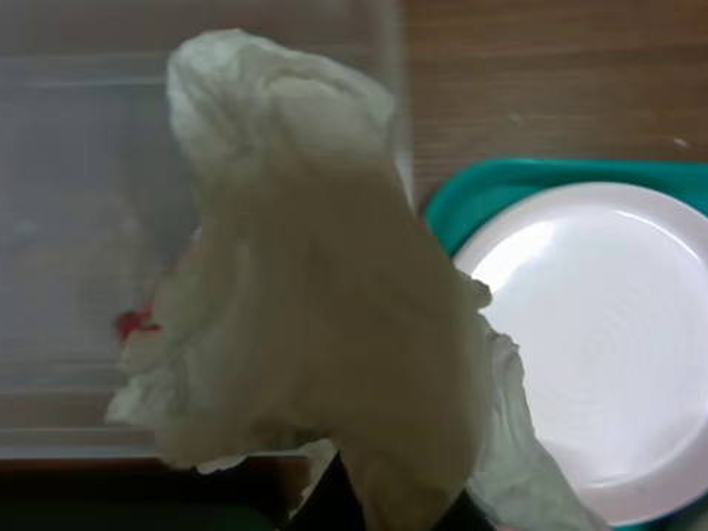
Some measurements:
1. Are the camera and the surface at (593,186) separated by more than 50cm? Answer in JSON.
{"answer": false}
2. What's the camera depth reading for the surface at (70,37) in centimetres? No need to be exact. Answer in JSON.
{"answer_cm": 29}
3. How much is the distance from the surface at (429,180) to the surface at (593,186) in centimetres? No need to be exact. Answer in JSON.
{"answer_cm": 9}
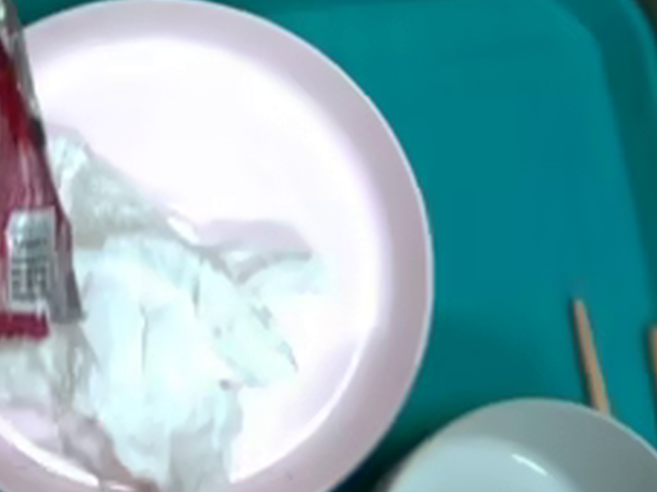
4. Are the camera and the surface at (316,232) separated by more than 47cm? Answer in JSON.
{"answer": false}
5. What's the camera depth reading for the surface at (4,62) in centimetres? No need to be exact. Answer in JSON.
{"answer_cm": 28}
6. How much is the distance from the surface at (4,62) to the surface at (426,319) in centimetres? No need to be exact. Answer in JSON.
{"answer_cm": 17}
